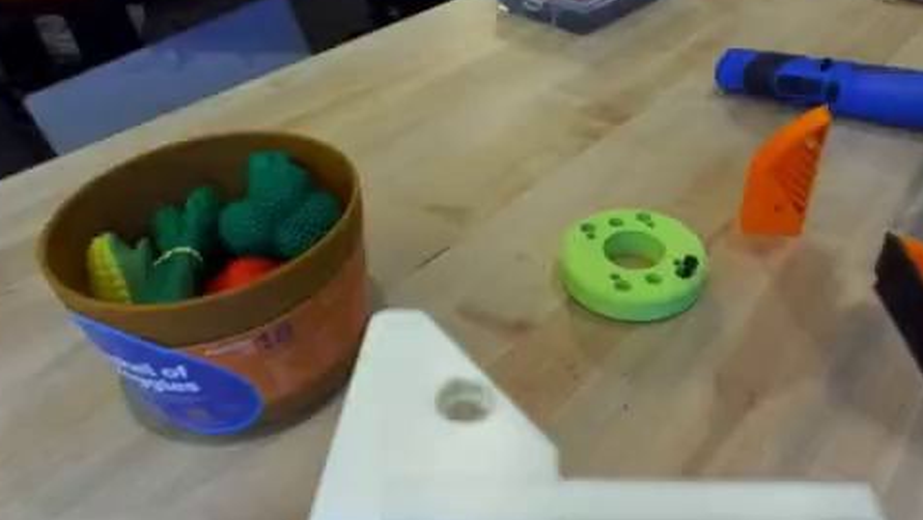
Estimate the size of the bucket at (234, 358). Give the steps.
Physical size ≈ 15.6 cm
Opposite edges: (181, 141), (242, 431)
Apparent size = √((242 − 181)² + (431 − 141)²) = 296 px
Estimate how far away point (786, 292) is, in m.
0.431
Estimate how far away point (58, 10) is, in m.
1.255
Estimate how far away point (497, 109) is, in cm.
61.3
